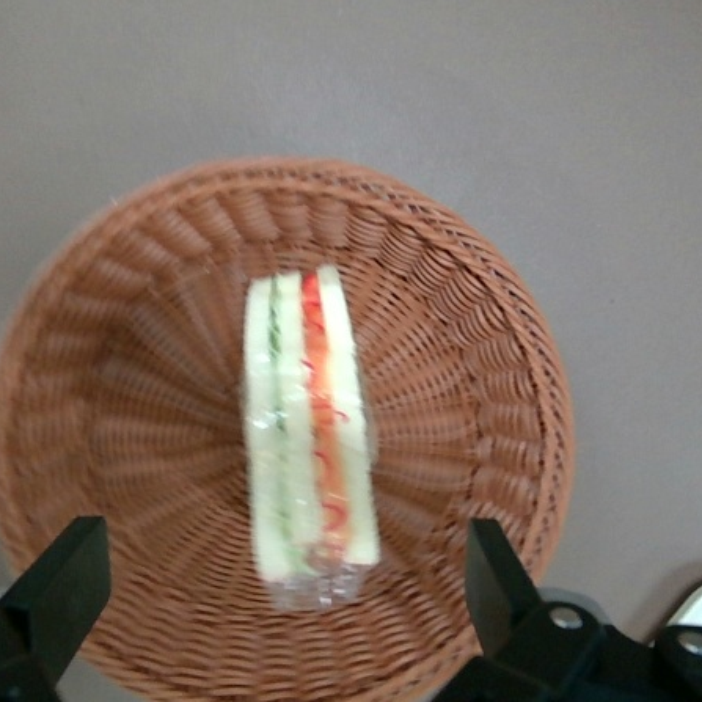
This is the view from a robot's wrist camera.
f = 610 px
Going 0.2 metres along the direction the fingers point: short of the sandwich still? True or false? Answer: false
